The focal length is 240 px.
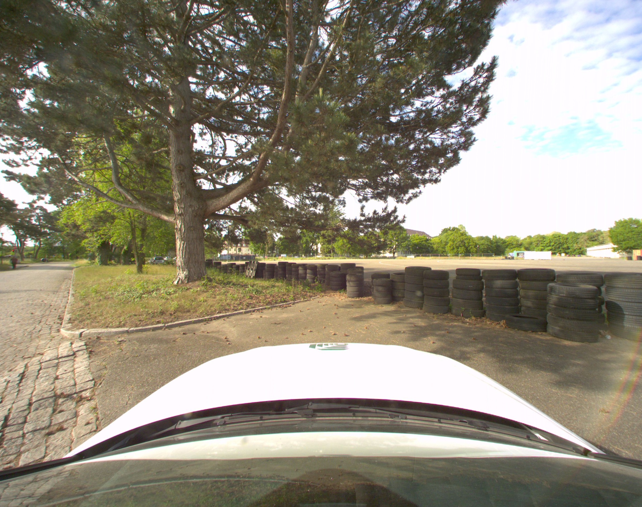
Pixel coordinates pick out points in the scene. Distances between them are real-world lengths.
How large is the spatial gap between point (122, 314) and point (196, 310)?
152 cm

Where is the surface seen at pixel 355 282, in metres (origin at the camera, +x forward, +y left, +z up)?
(8.54, -1.06, -1.06)

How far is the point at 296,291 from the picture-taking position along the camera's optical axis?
858cm

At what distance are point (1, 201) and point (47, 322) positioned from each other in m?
94.9

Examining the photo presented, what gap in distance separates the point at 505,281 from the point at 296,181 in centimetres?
502

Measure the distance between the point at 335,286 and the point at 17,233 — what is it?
94569 mm

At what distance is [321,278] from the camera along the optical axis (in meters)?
12.3

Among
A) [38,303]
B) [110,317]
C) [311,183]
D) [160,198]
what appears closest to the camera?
[311,183]

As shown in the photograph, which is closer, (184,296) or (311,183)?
(311,183)

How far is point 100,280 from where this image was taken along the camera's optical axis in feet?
43.8

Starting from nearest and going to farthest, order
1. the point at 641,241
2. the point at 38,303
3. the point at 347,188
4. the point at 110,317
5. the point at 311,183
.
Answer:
the point at 311,183 < the point at 347,188 < the point at 110,317 < the point at 38,303 < the point at 641,241

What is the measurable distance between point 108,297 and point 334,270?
8.54 metres

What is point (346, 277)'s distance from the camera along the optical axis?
877 centimetres

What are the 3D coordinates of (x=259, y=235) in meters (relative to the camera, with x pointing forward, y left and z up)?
(15.33, 4.22, 1.06)

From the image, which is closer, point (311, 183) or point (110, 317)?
point (311, 183)

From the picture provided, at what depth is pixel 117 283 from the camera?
431 inches

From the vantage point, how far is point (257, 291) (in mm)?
7929

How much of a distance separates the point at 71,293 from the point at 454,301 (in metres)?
14.7

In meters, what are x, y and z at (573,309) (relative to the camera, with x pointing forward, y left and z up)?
(4.11, -4.24, -0.97)

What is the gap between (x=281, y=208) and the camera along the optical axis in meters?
8.14

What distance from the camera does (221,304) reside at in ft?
21.1

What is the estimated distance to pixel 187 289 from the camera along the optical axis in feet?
25.8
